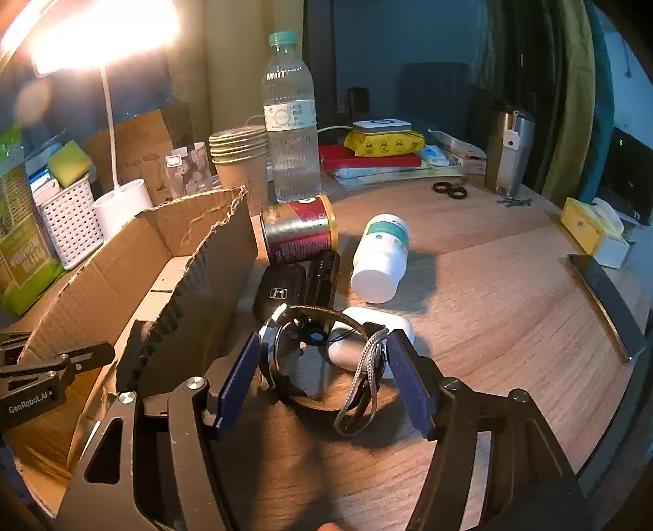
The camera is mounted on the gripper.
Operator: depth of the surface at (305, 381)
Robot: Approximately 14.4 cm.
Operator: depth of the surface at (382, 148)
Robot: Approximately 38.2 cm.
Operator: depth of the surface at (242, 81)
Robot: Approximately 33.9 cm.
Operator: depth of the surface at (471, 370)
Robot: Approximately 13.8 cm.
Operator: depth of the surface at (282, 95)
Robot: Approximately 23.4 cm.
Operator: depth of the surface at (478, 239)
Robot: Approximately 25.3 cm.
